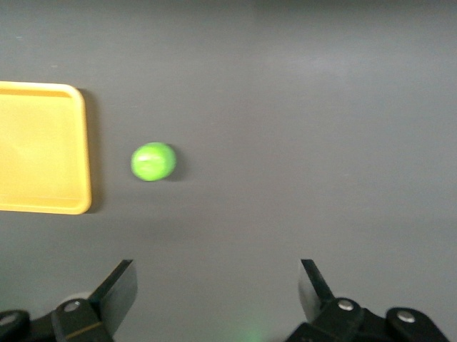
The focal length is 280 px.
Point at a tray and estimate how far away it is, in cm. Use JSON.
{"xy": [45, 178], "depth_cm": 59.6}
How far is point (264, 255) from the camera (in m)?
0.612
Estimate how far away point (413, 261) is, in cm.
59.9
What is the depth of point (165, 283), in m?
0.638
